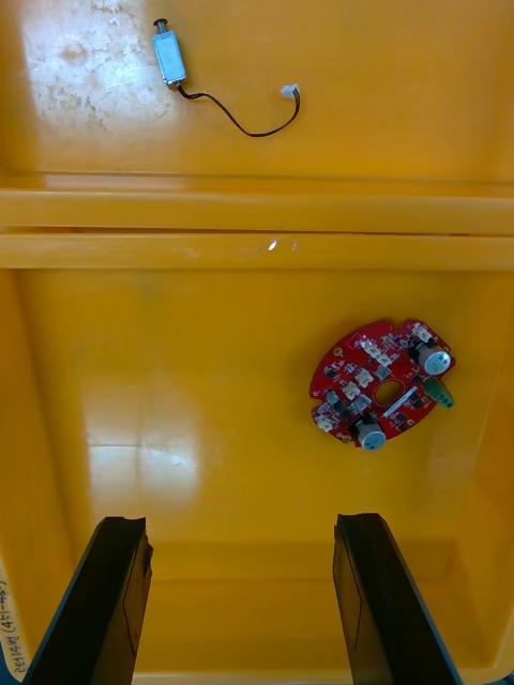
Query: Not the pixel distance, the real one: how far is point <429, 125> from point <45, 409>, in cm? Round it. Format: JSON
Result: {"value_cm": 28}
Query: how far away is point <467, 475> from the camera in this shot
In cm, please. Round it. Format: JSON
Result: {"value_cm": 30}
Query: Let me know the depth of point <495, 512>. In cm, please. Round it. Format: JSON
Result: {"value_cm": 28}
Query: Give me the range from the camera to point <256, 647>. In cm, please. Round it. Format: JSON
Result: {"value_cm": 30}
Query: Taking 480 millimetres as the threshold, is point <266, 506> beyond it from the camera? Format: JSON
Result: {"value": false}
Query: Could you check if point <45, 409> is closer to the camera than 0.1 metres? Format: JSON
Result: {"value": false}
